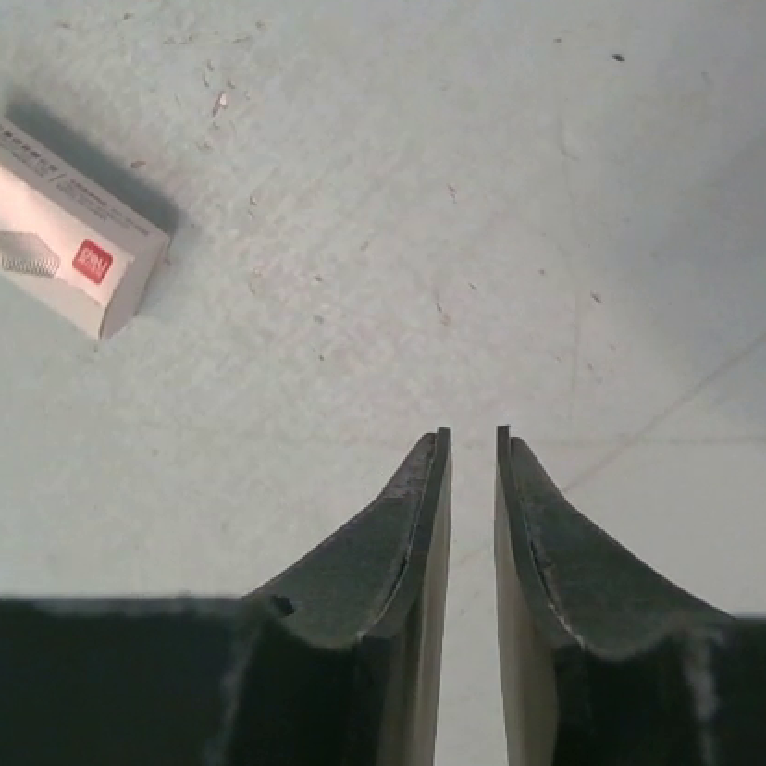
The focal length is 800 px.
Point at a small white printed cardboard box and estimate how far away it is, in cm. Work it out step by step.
Pixel: (12, 204)
Edge pixels: (2, 275), (73, 171)
Size in pixels = sqrt((73 - 2)^2 + (275 - 171)^2) = 126 px
Actual size ≈ 3.2 cm
Depth = focal length * actual size / size in pixels = 800 * 3.2 / 126 = 20.3 cm
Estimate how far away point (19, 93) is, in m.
0.199
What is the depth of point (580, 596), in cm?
7.5
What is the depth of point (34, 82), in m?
0.197
